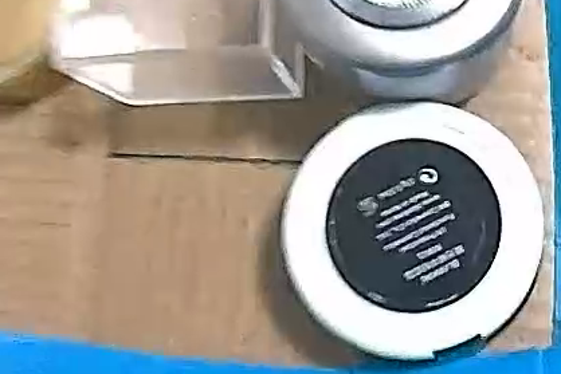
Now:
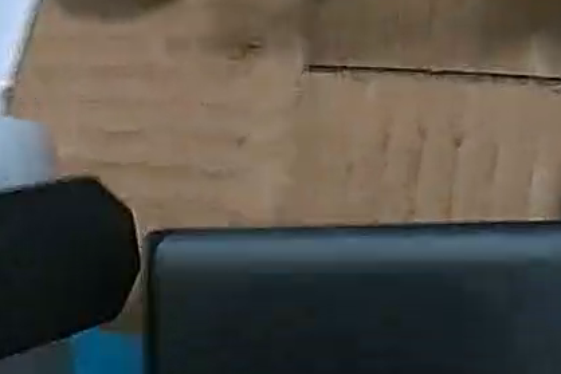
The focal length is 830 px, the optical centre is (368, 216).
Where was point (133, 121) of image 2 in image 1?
[1, 189]
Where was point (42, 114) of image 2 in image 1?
out of view
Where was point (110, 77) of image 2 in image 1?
out of view
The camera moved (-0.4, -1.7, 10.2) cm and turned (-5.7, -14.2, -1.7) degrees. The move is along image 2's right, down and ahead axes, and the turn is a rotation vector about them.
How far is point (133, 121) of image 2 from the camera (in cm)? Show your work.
In image 1: (1, 189)
Lens distortion: too large to triangulate
Depth ≈ 17.2 cm
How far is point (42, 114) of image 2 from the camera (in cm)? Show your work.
In image 1: out of view, so can't triangulate
Depth ≈ 18.0 cm
